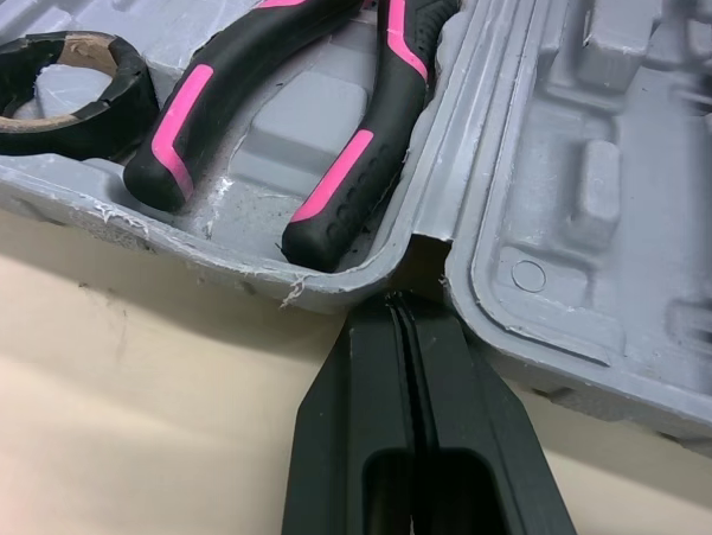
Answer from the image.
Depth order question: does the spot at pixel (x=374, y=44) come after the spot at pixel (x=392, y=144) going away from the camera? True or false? true
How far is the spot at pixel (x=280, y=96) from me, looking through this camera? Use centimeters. around 12 centimeters
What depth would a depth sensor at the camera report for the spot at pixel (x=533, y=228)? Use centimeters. around 10 centimeters
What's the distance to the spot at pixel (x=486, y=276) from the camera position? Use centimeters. around 8 centimeters
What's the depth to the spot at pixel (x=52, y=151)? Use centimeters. around 10 centimeters
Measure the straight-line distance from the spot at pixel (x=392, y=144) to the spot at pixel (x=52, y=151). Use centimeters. around 7 centimeters
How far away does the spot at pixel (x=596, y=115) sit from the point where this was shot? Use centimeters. around 12 centimeters
